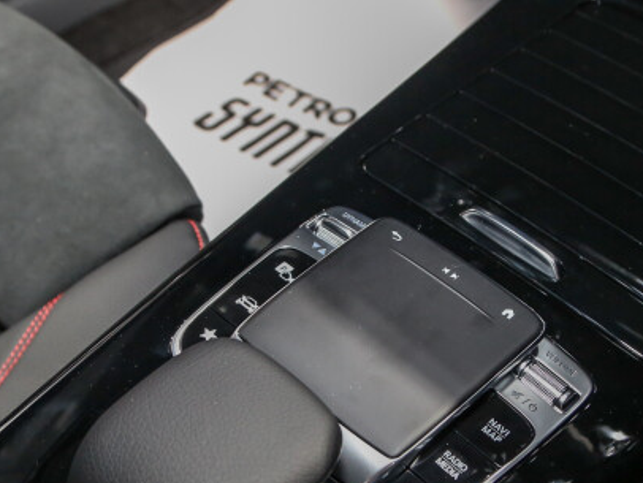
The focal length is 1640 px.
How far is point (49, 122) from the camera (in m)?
0.770
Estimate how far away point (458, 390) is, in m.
0.619
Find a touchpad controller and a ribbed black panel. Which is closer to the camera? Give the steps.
Touchpad controller: at (391, 339), depth ≈ 63.2 cm
Ribbed black panel: at (631, 168), depth ≈ 70.3 cm
Comparison: 63.2 < 70.3
Answer: touchpad controller
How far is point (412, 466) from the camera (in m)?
0.617
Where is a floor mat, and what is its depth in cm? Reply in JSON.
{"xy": [319, 27], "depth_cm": 101.7}
